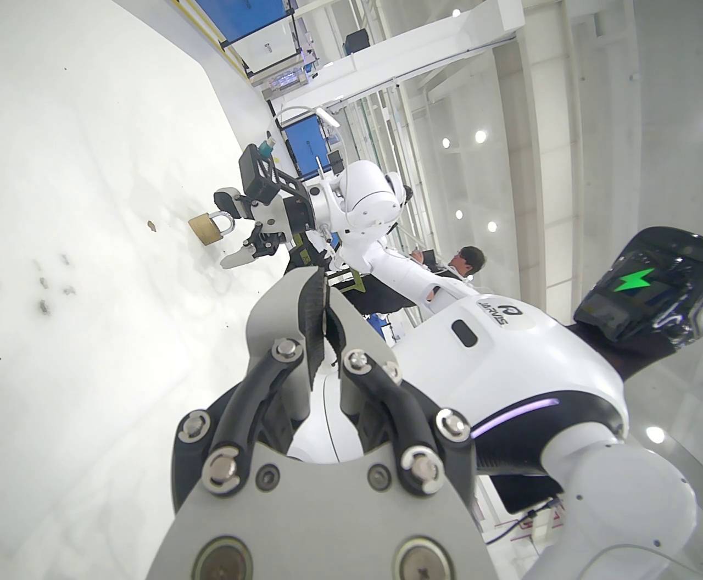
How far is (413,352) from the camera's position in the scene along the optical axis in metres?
0.469

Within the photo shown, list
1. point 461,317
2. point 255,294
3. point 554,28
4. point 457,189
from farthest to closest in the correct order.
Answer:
point 457,189
point 554,28
point 255,294
point 461,317

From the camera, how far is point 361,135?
5.335 meters

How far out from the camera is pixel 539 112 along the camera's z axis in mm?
2878

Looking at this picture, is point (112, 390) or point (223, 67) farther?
point (223, 67)

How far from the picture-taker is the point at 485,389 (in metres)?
0.353

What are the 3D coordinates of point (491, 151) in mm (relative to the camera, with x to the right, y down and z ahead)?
(2492, -2208, 3983)

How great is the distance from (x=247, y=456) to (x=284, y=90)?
18.101ft

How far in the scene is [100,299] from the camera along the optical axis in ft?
0.726

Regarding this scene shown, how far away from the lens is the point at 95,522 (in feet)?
0.515

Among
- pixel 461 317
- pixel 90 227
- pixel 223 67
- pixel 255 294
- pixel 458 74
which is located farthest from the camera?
pixel 458 74

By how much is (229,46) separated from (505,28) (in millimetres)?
3678

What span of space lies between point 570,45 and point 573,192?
164.1cm

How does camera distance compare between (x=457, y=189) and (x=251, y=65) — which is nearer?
(x=251, y=65)

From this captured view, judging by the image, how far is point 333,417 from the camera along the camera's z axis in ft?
1.441

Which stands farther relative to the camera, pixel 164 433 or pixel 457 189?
pixel 457 189

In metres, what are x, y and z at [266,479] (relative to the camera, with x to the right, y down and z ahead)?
(-0.015, 0.043, 0.059)

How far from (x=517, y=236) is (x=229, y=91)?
4693mm

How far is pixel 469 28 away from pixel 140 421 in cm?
488.5

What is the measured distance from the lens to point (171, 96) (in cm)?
46.0

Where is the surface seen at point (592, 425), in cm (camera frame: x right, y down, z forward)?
(30.3, 15.4, 28.2)

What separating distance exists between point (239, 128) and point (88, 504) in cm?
375.2

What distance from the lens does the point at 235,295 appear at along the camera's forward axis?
460mm
